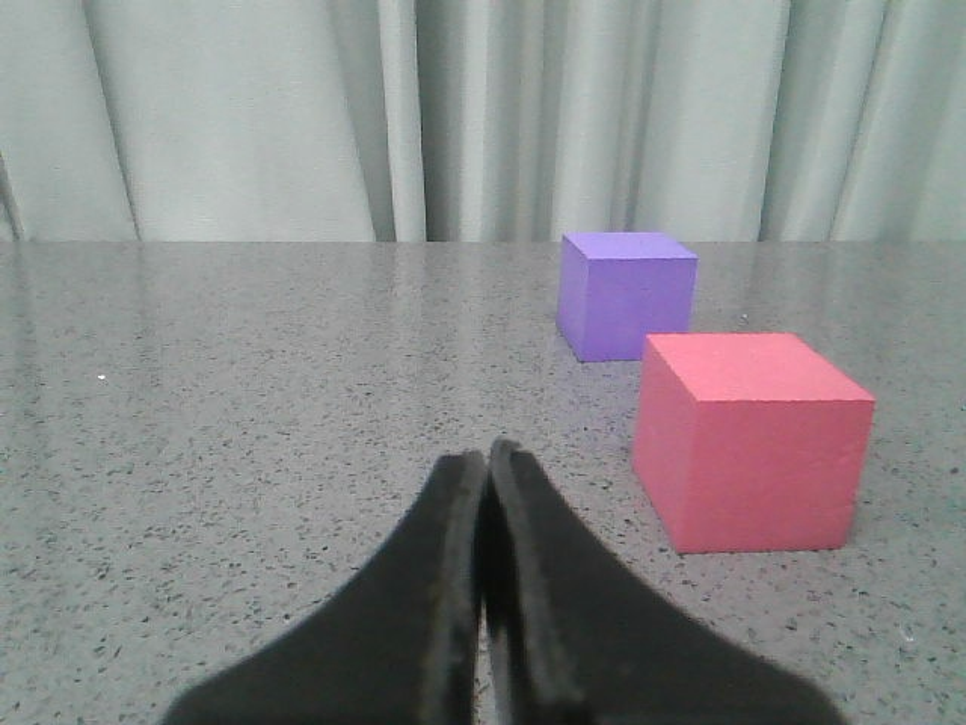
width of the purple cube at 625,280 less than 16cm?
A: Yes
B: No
A
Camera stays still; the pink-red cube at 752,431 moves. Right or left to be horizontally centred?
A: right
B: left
B
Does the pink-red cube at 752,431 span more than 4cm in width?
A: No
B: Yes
B
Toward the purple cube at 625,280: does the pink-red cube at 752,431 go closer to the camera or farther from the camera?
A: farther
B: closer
A
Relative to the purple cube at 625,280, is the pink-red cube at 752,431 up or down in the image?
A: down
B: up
A
